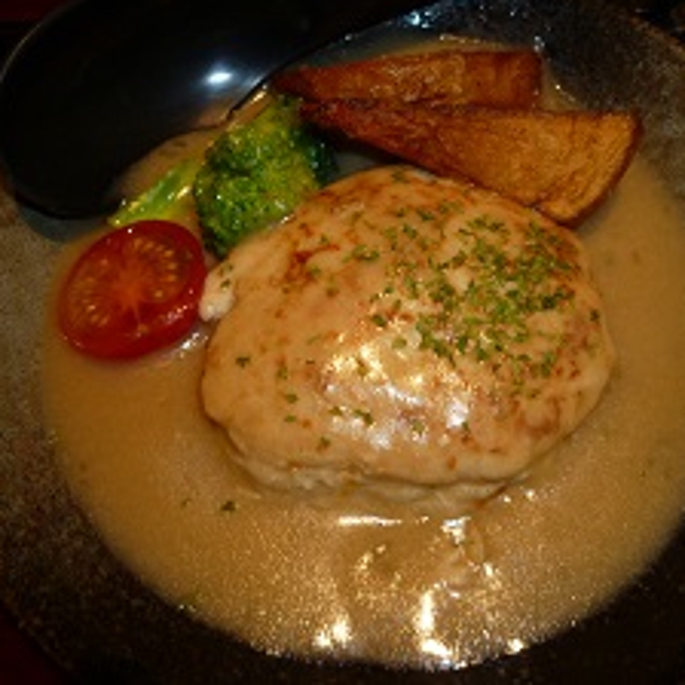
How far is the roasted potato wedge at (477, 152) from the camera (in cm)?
22.3
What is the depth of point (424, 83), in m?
0.223
